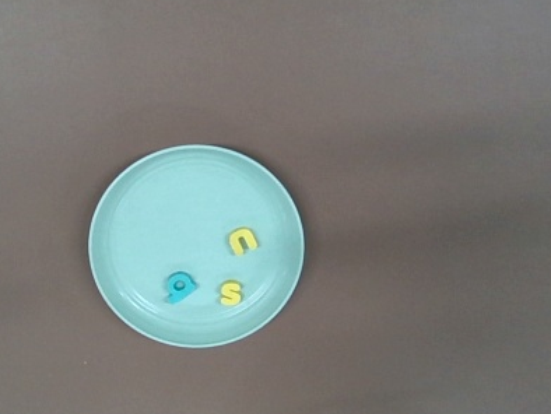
(1) Estimate the distance between the camera and pixel 318,185. I need it in millimeters.
Solution: approx. 516 millimetres
(2) More than 240 millimetres between the camera and pixel 327,130?
Solution: yes
(3) Pixel 65,350 or pixel 150,13: which one is farther away from the camera?
Solution: pixel 65,350
(4) I want to know how far pixel 281,91 is from the camera. I need it in millimeters.
Solution: approx. 488 millimetres
(5) Is it more than 1000 millimetres from the camera to pixel 49,281?
Solution: no
(6) At what distance from the camera does pixel 404,59 appear? I need it in millimeters.
Solution: approx. 495 millimetres
(7) Any idea how far pixel 318,185 is from pixel 404,59? I need it in millimeters.
Solution: approx. 133 millimetres
(8) Let me check the distance from pixel 281,91 to pixel 49,281. I need it in millimeters.
Solution: approx. 286 millimetres
